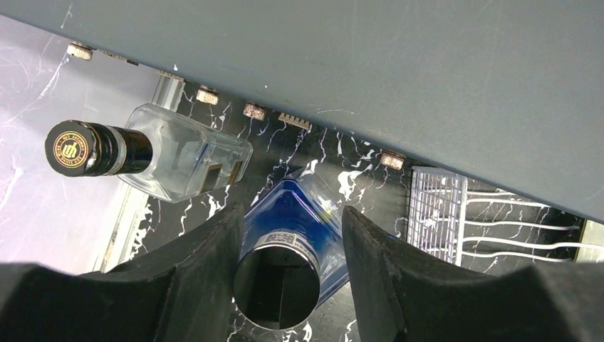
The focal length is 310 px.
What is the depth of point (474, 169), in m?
0.12
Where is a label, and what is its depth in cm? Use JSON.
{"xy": [70, 145], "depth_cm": 15.0}
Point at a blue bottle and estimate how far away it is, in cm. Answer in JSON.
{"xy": [290, 274], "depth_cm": 12.0}
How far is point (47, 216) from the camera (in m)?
0.36
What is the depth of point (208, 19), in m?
0.12
